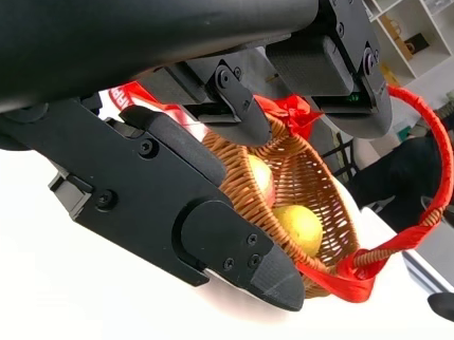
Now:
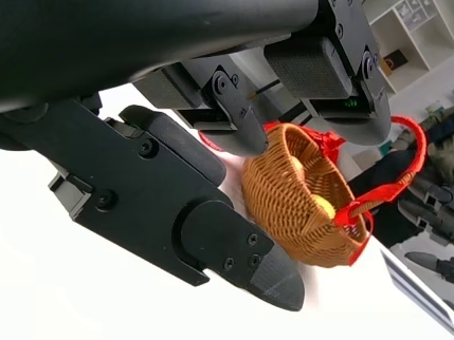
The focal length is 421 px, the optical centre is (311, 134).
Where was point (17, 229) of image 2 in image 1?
[35, 232]
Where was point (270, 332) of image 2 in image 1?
[287, 330]
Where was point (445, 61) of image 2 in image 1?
out of view
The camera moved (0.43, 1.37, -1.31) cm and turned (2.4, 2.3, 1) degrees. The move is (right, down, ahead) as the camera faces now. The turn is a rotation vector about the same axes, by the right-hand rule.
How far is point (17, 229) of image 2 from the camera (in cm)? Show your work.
Same point in image 1: (35, 232)
Lens distortion: small
With the camera's turn undone = (35, 232) rotated by (-2.4, -2.3, -1) degrees = (9, 259)
Shift in y = 259 - 229 = 30 px
Pixels from centre = 259 - 134 = 125 px
Depth = (focal length × move down - pixels from centre × move ahead) / shift = (421 × 1.37 - 125 × (-1.31)) / 30 = (576.77 - (-163.75)) / 30 = 740.52 / 30 = 24.7 cm
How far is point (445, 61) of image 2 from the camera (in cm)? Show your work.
Same point in image 1: out of view, so can't triangulate
Estimated depth ≈ 408.1 cm
